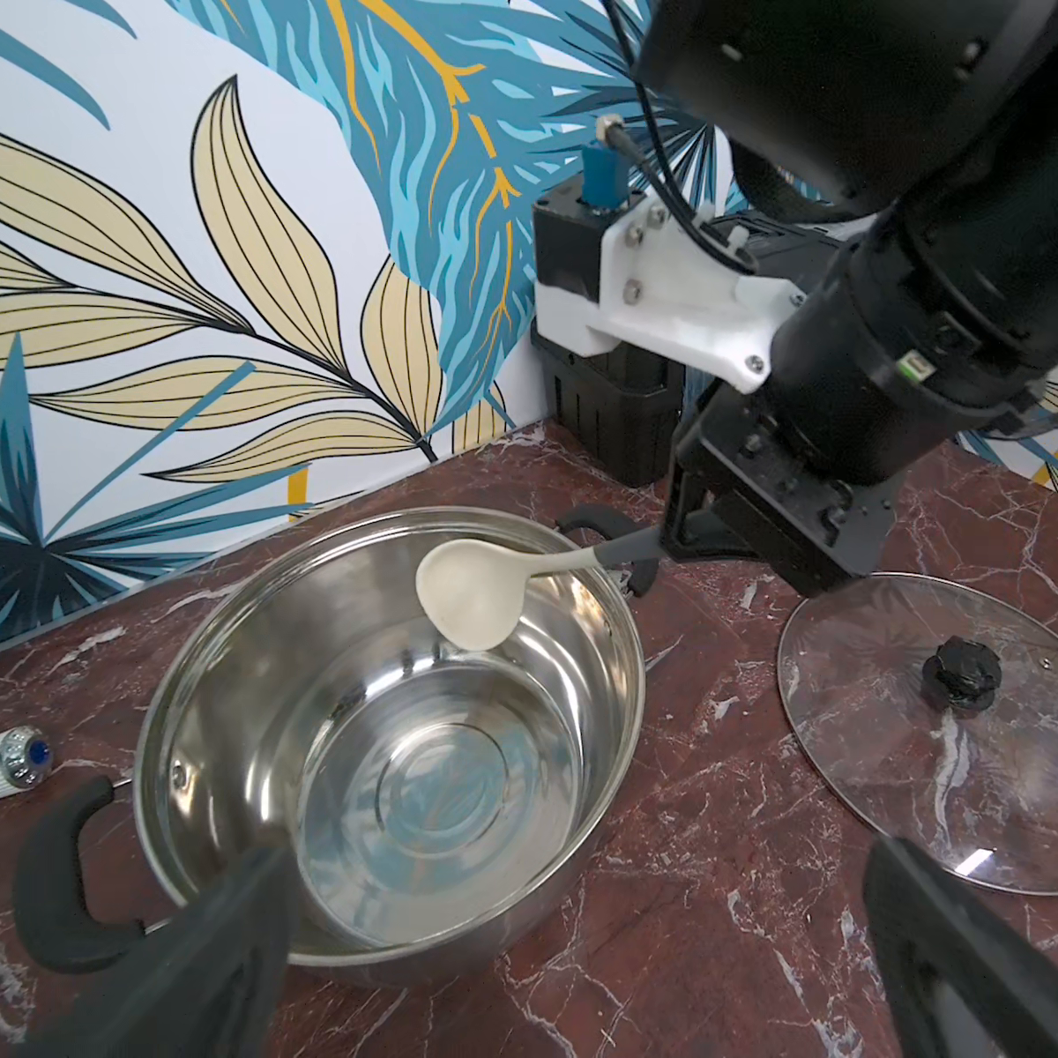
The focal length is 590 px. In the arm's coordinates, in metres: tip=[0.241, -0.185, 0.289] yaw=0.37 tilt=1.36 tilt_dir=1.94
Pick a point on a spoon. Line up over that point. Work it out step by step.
Spoon: pixel (471, 575)
Where the gripper would land: below the picture
Offset right in the picture: about -0.072 m
Offset up in the picture: about 0.257 m
Picture right, in the arm's axes = (cos(yaw), sin(yaw)) = (cos(0.37), sin(0.37)) = (0.932, 0.362)
Picture up, in the arm's axes = (-sin(yaw), cos(yaw)) = (-0.362, 0.932)
Move = offset right * picture right + offset up * picture up = -0.072 * (0.932, 0.362) + 0.257 * (-0.362, 0.932) = (-0.160, 0.213) m
Target = tip + move = (0.241, -0.185) + (-0.160, 0.213) = (0.081, 0.028) m
Length of the move = sqrt((-0.160)^2 + 0.213^2) = 0.266 m
Lined up before moving (within 0.02 m)? 0.266 >= 0.02, so no
